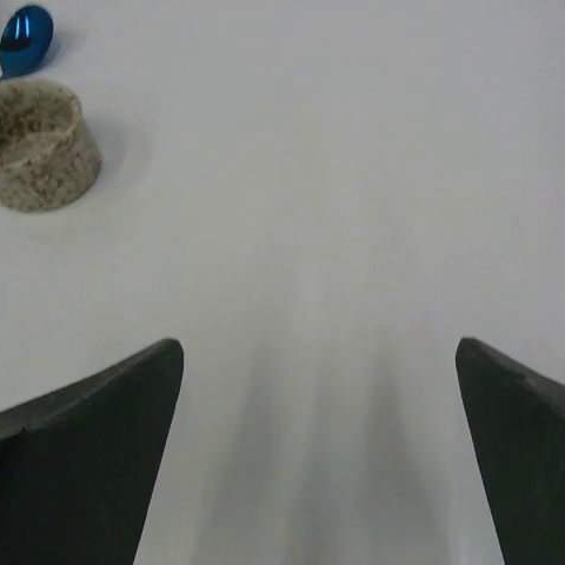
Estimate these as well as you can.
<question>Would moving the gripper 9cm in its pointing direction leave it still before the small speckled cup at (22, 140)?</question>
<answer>Yep</answer>
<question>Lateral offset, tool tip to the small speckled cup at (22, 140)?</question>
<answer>Left: 18.7cm</answer>
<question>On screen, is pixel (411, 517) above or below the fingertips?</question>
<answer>Below</answer>
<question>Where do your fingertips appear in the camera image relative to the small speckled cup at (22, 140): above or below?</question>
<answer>Below</answer>
